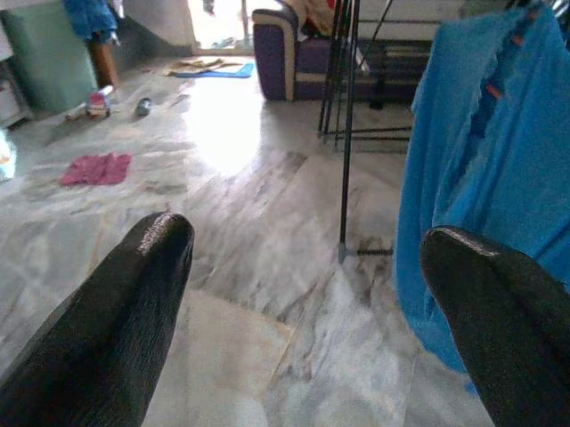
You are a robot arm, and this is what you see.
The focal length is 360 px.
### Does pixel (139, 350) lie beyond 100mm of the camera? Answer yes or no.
no

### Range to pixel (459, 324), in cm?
8.4cm

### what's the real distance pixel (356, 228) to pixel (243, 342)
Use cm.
52.1cm

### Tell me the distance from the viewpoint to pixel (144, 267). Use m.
0.071m

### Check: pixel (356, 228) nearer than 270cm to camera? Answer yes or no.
yes

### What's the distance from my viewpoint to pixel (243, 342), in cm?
85.4cm

